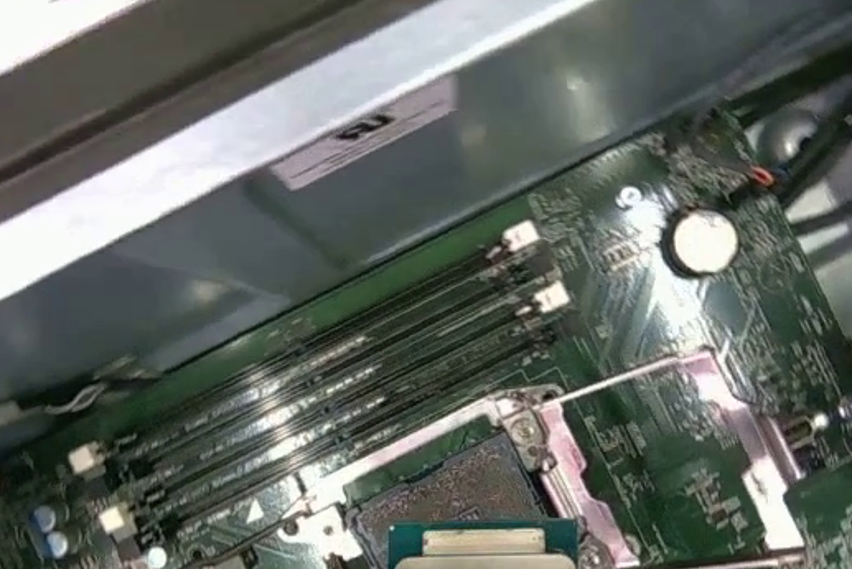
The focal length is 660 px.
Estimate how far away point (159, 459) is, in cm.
21.1
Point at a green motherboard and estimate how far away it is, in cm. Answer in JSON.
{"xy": [127, 548], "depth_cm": 19.6}
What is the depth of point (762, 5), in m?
0.143
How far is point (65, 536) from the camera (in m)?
0.210
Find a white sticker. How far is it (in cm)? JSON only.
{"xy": [432, 103], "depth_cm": 10.3}
